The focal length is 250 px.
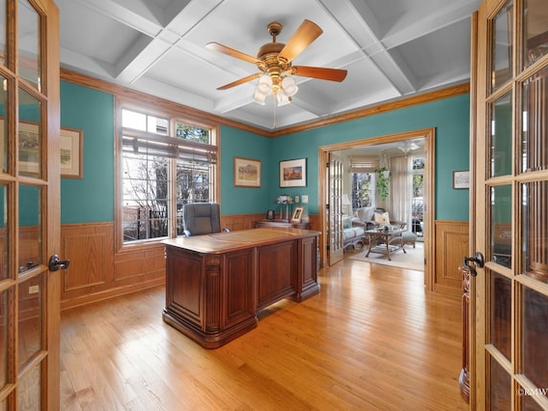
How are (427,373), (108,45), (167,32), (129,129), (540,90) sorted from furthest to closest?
(129,129), (108,45), (167,32), (427,373), (540,90)

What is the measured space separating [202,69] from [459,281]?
439 centimetres

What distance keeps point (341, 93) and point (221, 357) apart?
152 inches

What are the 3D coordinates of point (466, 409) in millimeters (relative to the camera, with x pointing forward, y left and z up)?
(1552, -1137, -1215)

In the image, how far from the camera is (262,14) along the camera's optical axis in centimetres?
220

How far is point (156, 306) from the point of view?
2.91 metres

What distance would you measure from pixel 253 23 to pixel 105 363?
3145 mm

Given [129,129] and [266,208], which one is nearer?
[129,129]

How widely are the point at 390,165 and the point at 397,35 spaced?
6229 mm

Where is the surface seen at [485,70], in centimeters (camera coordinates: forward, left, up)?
(116, -93, 60)

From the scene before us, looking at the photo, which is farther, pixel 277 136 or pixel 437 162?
pixel 277 136

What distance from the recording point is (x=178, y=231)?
402cm

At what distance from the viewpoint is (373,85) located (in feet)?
12.1

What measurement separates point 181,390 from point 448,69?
439cm

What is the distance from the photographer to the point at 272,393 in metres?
1.63

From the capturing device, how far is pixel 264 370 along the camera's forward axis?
6.04 feet

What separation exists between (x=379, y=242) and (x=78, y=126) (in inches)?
258

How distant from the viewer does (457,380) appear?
70.9 inches

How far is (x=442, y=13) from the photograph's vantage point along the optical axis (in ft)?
6.75

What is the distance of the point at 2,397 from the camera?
0.74 metres

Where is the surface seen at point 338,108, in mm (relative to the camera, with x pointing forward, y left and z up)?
(4312, -1072, 1652)

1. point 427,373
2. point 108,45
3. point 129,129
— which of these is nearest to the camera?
point 427,373
